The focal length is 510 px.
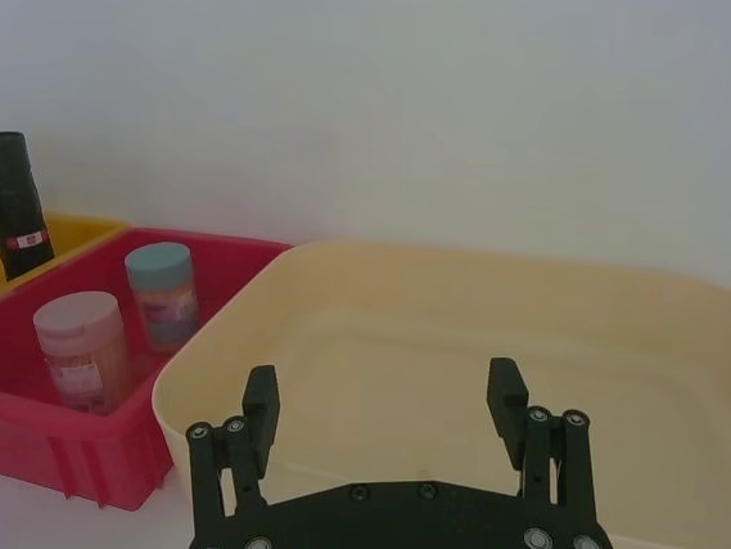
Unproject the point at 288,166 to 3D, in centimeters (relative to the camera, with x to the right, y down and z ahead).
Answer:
(-6.7, -9.3, 43.4)

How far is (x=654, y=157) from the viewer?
362mm

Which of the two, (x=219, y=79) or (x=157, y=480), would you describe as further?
(x=219, y=79)

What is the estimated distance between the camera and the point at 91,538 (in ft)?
0.90

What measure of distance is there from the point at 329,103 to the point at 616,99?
211mm

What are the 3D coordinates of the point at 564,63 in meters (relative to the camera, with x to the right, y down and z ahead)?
(0.139, -0.147, 0.350)

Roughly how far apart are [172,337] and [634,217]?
14.63 inches

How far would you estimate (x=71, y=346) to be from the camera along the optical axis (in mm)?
307

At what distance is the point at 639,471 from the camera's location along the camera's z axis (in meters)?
0.30

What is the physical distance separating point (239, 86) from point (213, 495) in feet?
1.18

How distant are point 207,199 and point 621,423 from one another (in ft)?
1.25

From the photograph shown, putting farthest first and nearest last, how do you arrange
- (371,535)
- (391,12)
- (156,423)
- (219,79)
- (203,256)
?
(203,256), (219,79), (391,12), (156,423), (371,535)

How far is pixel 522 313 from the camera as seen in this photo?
15.35 inches

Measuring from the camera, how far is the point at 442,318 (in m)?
0.42

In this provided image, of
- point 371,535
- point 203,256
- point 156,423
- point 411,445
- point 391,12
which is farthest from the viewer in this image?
point 203,256

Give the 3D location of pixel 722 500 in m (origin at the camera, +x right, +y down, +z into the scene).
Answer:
(0.202, 0.128, 0.290)

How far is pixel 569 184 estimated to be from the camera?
38.5 cm

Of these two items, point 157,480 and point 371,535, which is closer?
point 371,535

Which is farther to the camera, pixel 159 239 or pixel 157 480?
pixel 159 239

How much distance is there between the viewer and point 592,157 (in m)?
0.37

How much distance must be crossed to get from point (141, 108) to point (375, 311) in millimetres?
275

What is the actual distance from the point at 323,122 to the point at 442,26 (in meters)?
0.12

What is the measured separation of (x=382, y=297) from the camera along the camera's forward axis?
44.0 cm
